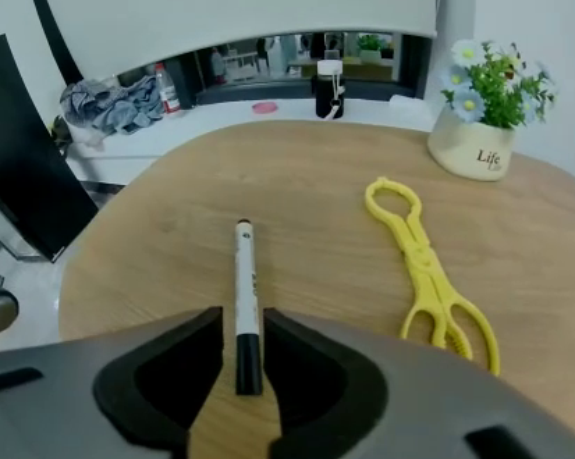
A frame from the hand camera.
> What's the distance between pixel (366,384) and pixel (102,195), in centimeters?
about 153cm
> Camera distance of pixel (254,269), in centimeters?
about 17cm
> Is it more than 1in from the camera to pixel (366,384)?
yes
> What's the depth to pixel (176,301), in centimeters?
about 16cm
